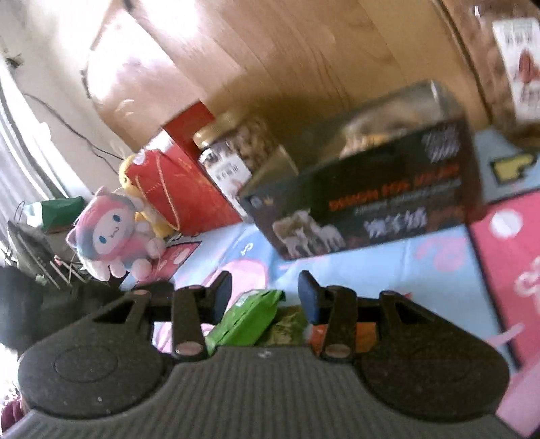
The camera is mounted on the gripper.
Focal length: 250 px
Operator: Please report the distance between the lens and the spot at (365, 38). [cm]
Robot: 24.1 centimetres
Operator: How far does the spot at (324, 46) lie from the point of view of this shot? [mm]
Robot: 274 millimetres
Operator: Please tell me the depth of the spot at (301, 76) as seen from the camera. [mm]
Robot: 322 millimetres
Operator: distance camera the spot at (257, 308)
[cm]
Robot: 16.3 centimetres
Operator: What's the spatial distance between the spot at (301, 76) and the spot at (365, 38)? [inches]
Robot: 4.4 inches
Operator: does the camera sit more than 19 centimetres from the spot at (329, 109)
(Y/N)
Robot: Y
